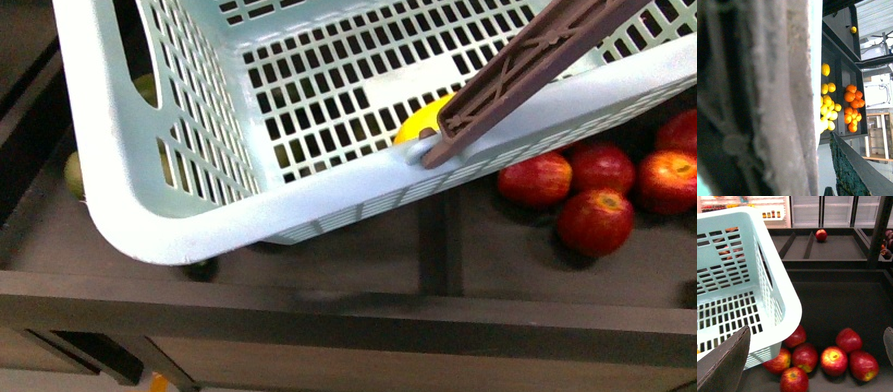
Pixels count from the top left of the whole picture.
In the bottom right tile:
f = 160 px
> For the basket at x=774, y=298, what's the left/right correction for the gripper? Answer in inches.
My estimate is 2.0 in to the left.
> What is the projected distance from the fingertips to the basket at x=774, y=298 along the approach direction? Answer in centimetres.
Roughly 12.9 cm.
